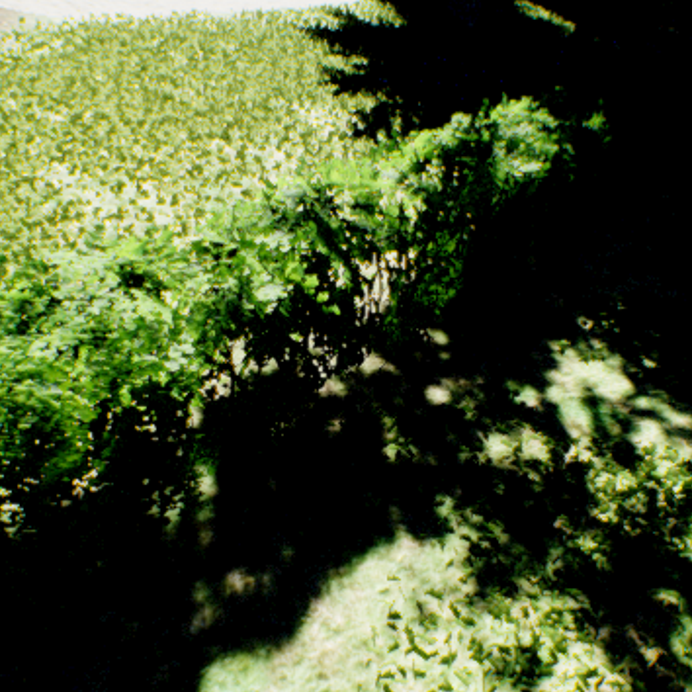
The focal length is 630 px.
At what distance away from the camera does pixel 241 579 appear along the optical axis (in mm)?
4165

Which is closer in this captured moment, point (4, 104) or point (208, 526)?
point (208, 526)

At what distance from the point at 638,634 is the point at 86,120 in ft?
33.5

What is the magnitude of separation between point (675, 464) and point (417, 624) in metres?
3.09

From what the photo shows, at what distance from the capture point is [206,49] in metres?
14.5

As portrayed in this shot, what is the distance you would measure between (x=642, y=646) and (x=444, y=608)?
1.31 metres

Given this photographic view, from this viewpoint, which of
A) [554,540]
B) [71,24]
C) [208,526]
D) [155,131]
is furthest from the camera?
[71,24]

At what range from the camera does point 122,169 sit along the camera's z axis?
9090 millimetres

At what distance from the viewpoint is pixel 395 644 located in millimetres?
3871

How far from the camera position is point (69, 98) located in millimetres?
10819

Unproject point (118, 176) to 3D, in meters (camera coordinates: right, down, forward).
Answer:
(-3.14, -2.30, 8.75)

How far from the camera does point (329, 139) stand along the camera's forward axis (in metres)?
11.3

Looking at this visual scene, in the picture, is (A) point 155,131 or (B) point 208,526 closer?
(B) point 208,526

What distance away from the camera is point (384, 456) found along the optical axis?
17.4 ft

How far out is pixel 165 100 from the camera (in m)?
11.4

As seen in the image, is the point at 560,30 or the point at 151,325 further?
the point at 560,30

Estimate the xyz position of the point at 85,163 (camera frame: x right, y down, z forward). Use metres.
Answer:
(-3.69, -2.55, 8.98)

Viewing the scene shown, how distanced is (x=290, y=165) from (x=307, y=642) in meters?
7.96

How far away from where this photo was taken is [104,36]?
46.0 feet

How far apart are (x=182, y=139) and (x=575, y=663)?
9276mm

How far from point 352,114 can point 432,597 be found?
1040 cm

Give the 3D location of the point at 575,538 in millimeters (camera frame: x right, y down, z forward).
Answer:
(1806, 1528, 4865)

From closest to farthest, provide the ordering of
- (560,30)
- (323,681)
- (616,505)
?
(323,681)
(616,505)
(560,30)
